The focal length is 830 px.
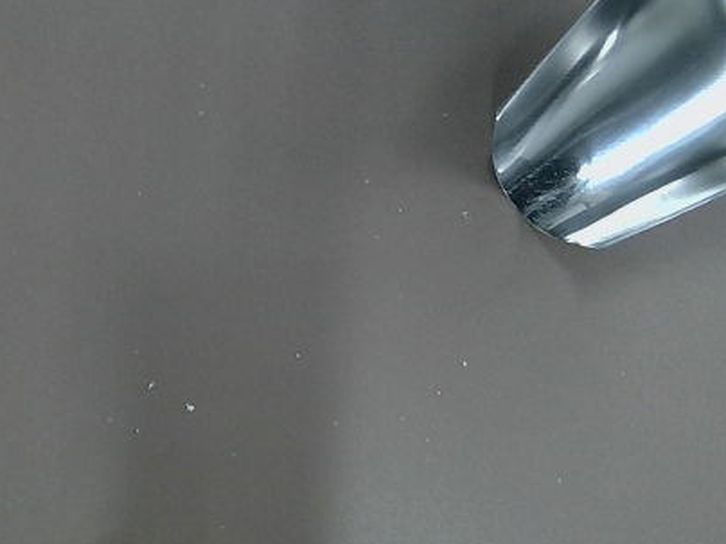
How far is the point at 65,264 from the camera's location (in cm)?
36.2

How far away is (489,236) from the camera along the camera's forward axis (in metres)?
0.353

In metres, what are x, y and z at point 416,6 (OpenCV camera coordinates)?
(0.023, -0.114, 0.353)

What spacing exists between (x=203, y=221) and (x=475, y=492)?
0.163 meters

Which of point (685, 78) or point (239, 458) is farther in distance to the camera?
point (239, 458)

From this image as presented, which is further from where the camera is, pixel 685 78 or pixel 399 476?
pixel 399 476

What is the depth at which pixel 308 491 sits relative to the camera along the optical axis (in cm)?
35.8

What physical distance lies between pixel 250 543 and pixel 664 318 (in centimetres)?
19.9

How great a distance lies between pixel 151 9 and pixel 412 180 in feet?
0.449

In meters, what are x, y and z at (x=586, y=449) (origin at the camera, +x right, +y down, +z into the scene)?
(0.093, 0.074, 0.352)

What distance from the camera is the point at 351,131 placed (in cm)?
35.5

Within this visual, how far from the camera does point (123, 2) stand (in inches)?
14.13

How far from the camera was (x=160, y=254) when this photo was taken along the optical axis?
1.180 feet

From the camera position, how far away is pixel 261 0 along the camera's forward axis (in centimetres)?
35.6

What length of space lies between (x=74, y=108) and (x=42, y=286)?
0.080 meters

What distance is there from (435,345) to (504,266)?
4.4cm

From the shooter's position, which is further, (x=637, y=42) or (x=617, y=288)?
(x=617, y=288)

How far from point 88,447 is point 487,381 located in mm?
175

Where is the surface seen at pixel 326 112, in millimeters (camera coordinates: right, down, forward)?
(-16, -69, 355)

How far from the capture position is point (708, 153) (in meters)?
0.323

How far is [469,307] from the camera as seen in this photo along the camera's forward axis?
0.354 meters
